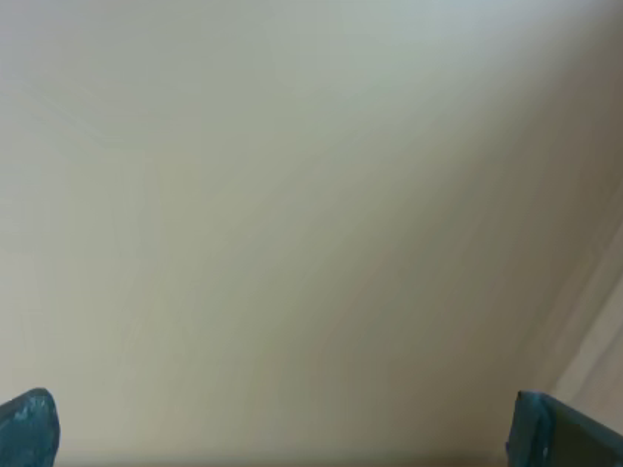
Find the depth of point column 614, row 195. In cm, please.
approximately 50.3 cm
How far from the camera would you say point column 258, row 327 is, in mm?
approximately 502 mm
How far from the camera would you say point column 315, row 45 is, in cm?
approximately 37.2 cm
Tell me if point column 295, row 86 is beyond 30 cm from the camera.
yes
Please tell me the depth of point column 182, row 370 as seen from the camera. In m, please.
approximately 0.509 m
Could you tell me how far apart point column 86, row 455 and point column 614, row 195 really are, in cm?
approximately 64.5 cm
